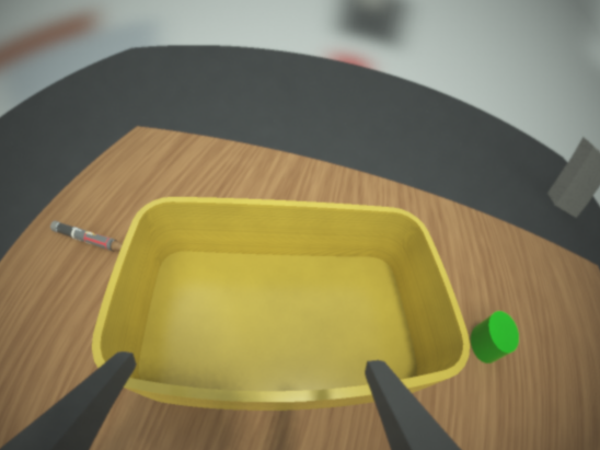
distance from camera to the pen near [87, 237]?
Somewhere near 18.6 cm.
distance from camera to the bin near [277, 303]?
Somewhere near 18.6 cm.
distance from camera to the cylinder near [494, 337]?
Somewhere near 16.0 cm.
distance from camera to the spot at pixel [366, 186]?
Somewhere near 30.0 cm.
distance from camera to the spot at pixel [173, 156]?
Somewhere near 29.4 cm.
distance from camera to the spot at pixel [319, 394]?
Somewhere near 10.0 cm.
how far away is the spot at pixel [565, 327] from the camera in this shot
19.7 cm from the camera.
